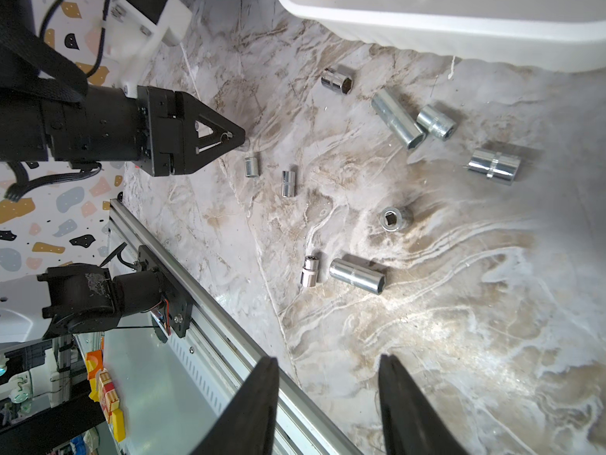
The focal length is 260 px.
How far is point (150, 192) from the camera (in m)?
0.492
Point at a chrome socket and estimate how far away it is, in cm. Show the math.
Location: (385, 104)
Opposite edges: (375, 94), (419, 144)
Apparent span = √((419 − 375)² + (144 − 94)²) = 67 px
Actual span ≈ 5.0 cm
Depth = focal length × actual span / apparent span = 260 × 5.0 / 67 = 19.4 cm
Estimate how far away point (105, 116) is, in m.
0.200
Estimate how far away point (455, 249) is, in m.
0.186
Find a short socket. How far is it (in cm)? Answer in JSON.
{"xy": [395, 217], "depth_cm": 19.0}
